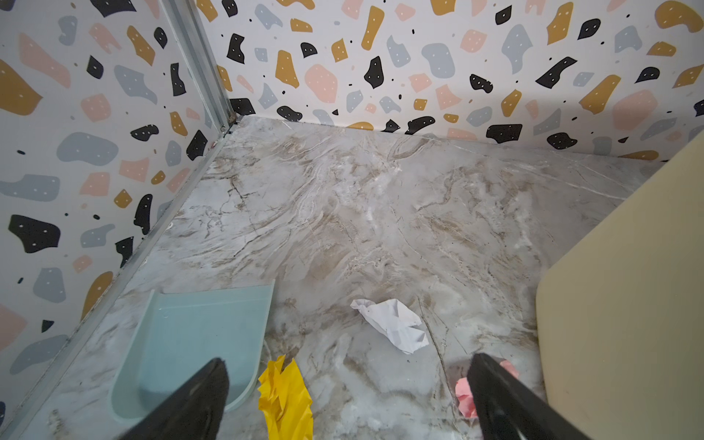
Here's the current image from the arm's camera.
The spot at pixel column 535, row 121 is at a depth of 42 cm.
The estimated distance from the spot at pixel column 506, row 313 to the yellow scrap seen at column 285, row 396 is 23 cm.
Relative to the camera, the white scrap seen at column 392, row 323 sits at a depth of 24 cm.
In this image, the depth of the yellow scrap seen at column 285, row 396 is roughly 21 cm.
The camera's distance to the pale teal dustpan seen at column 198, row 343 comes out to 24 cm.
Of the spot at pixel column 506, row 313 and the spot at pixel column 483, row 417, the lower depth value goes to the spot at pixel column 483, row 417.
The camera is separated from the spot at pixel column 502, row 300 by 27 cm.
